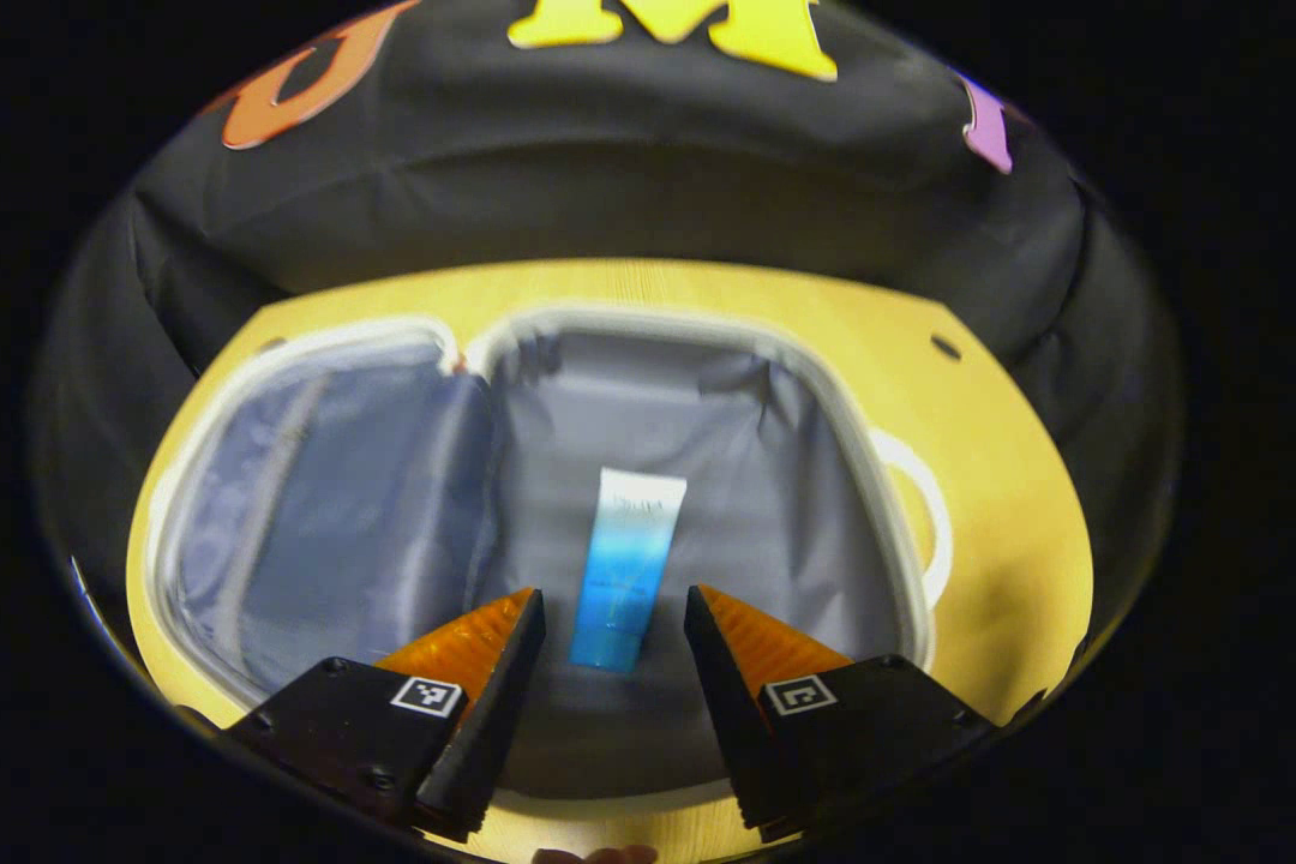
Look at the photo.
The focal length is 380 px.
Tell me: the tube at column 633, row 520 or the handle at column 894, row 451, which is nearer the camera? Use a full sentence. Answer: The nearer to the camera, of the tube at column 633, row 520 and the handle at column 894, row 451, is the tube.
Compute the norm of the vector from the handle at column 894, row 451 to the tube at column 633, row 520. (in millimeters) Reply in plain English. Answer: Straight-line distance, the handle at column 894, row 451 to the tube at column 633, row 520: 239 millimeters.
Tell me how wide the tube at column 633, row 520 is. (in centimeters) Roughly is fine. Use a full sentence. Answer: Measured across, the tube at column 633, row 520 comes to 4 centimeters.
